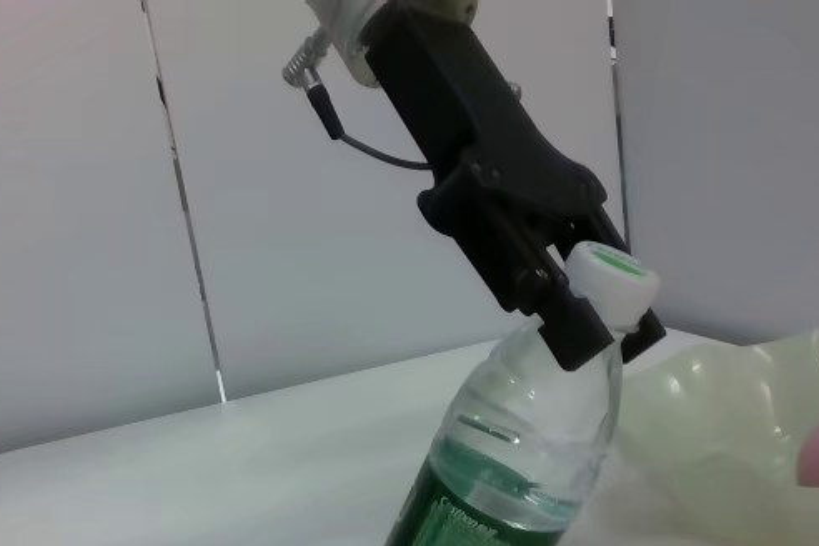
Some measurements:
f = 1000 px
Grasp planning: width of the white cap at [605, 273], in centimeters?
3.3 cm
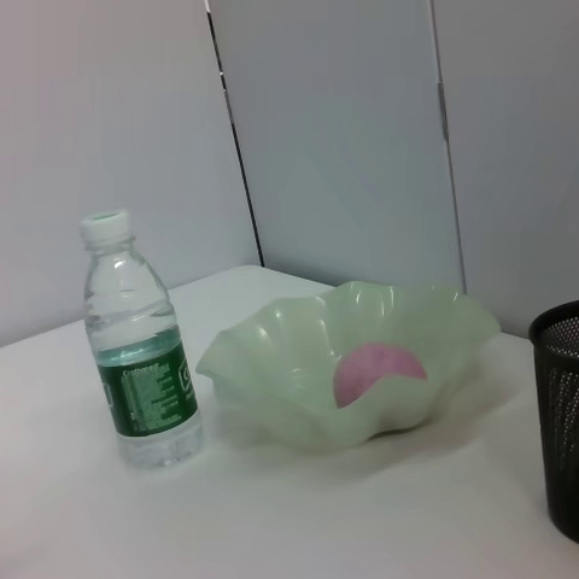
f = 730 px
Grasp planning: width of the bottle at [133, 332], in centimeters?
5.7 cm
